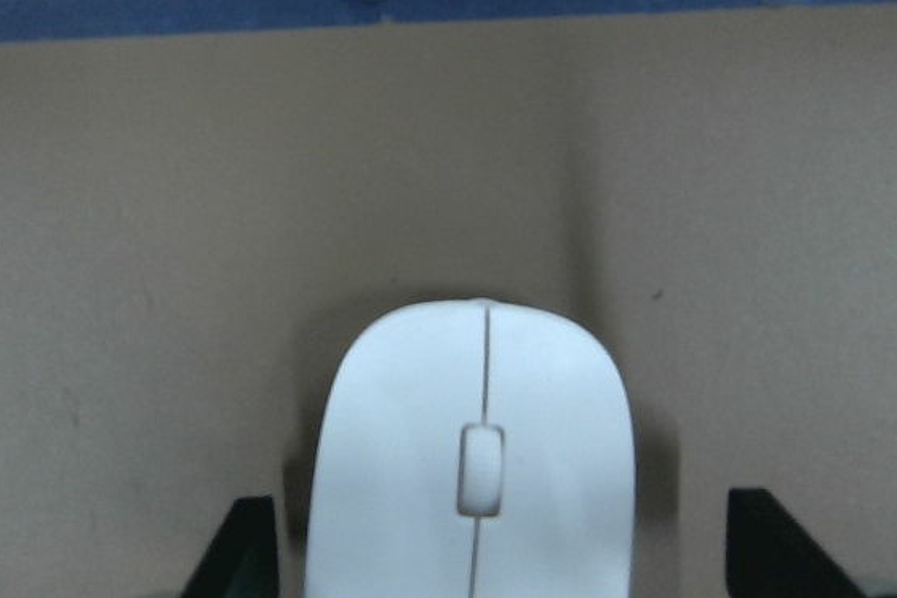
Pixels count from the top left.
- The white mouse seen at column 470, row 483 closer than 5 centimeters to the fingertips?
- yes
